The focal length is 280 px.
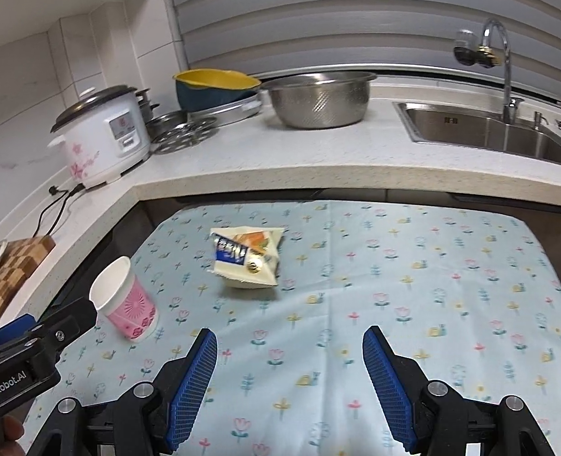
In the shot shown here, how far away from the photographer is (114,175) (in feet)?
1.980

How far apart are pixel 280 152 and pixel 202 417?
43.3 centimetres

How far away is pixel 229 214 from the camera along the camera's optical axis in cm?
49.8

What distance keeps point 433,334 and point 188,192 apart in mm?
466

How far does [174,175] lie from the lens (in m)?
0.526

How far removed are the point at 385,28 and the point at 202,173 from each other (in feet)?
2.534

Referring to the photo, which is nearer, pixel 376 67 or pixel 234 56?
pixel 376 67

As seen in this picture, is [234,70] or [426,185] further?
[234,70]

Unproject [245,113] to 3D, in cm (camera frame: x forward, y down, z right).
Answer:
(80.2, -34.6, -10.6)

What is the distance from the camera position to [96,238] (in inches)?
17.69

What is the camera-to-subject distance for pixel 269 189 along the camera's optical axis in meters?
0.488

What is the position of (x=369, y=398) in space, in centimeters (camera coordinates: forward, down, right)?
(19.6, 14.0, 7.5)

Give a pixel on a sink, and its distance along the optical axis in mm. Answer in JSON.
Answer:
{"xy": [492, 134], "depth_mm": 677}

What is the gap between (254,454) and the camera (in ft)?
0.564

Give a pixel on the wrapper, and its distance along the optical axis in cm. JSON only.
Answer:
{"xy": [244, 258], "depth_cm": 30.6}

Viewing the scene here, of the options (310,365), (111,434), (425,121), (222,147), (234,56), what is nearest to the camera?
(111,434)

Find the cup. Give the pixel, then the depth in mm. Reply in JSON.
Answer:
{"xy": [125, 299], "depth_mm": 265}

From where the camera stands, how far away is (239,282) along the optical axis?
31.3 cm

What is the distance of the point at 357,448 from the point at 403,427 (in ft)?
0.496

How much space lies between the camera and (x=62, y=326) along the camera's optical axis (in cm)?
10.5
